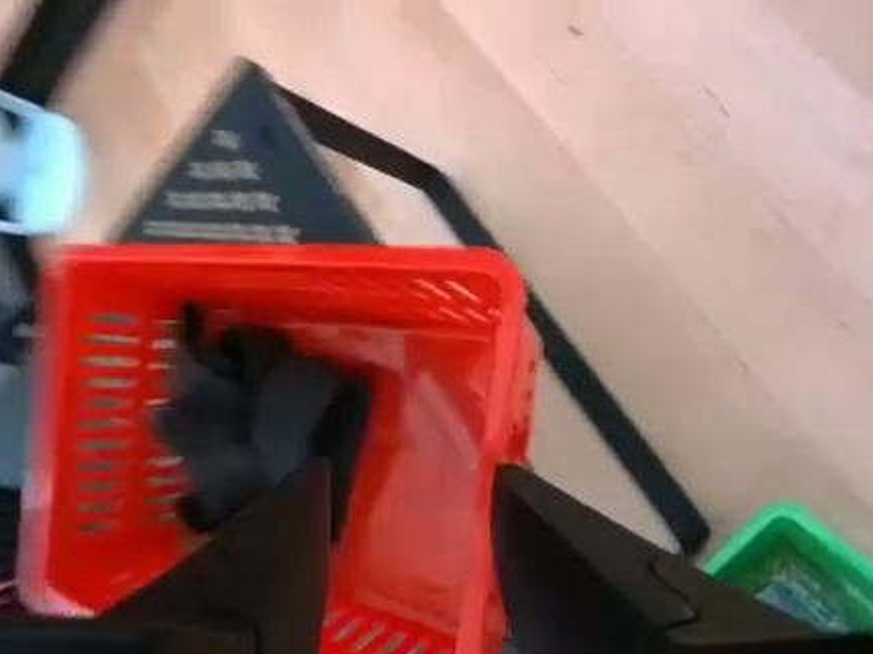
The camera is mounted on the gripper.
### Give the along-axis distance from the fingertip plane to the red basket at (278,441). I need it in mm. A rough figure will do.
Approx. 64mm

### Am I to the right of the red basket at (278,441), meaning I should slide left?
Yes

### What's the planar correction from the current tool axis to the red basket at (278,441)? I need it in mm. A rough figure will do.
28mm left, 22mm down

